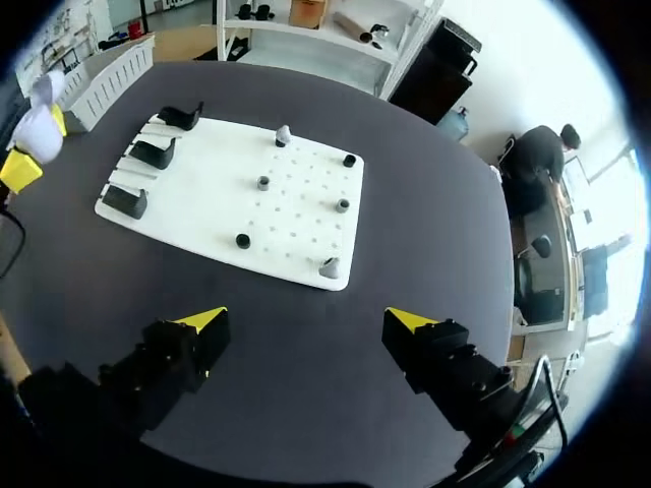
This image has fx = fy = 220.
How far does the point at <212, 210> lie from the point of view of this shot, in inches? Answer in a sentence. Looking through the camera, the point at <212, 210> is about 7.3 in away.
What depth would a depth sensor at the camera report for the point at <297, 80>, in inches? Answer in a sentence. Relative to the camera, the point at <297, 80> sits at a depth of 11.2 in.
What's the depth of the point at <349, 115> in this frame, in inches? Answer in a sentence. The range from the camera to the point at <349, 115> is 10.9 in.
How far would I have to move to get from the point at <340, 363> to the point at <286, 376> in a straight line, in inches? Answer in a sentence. distance from the point at <340, 363> to the point at <286, 376> is roughly 2.0 in
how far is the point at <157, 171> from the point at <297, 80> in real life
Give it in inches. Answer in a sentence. A straight line from the point at <297, 80> to the point at <157, 171> would be 10.1 in long.
